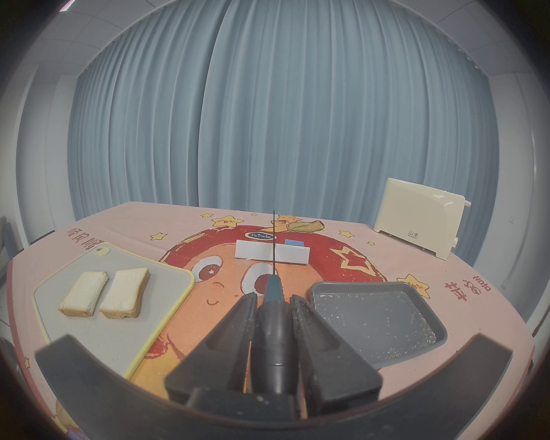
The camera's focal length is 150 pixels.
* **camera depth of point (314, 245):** 295 millimetres
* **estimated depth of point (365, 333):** 112 millimetres
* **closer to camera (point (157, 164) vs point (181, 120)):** point (181, 120)
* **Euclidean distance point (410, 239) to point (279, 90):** 1000 millimetres
